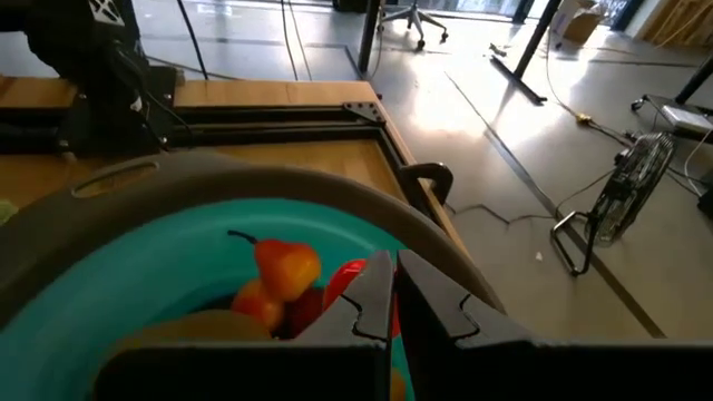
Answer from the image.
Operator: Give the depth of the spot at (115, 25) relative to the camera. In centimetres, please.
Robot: It's 40.5 centimetres away.
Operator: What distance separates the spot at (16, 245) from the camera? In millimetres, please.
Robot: Maybe 133 millimetres.
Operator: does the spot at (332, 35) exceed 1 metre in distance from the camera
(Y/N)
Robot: Y
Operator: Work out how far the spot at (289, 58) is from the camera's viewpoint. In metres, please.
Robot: About 2.530 metres.
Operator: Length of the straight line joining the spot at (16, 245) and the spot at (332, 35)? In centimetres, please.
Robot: It's about 313.1 centimetres.
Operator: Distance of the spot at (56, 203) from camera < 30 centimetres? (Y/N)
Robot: Y
